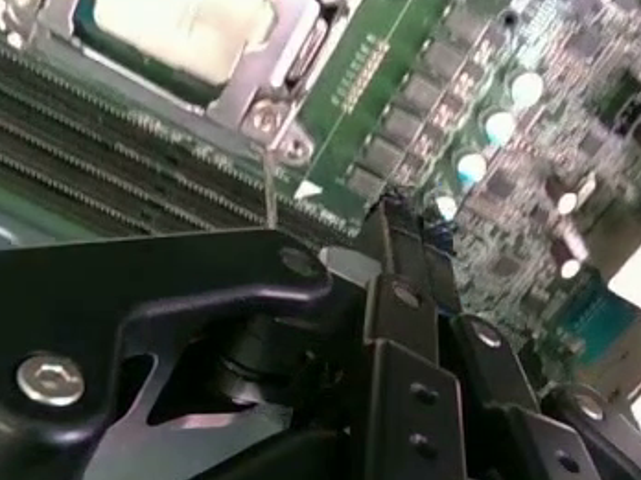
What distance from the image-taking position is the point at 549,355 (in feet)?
0.78

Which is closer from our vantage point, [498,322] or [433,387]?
[433,387]

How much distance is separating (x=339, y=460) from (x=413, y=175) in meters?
0.14

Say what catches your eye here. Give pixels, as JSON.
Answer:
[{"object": "thin wire", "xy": [268, 159]}]

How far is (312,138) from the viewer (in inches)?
8.40

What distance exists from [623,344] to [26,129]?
18.8 cm

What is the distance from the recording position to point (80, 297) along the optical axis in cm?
8.4

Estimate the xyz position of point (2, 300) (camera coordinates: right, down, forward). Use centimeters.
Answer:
(-3.4, 0.7, 7.8)

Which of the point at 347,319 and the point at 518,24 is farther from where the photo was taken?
the point at 518,24

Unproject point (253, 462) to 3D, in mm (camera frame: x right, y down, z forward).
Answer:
(-7, 24, 78)

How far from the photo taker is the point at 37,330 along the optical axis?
0.251 ft

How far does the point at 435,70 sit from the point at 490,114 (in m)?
0.02

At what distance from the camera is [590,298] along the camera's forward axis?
0.751 feet

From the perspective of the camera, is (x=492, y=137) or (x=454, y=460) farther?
(x=492, y=137)

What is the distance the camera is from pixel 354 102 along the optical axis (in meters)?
0.21

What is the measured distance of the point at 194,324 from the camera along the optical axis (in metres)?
0.10

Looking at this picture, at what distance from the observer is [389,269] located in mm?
129
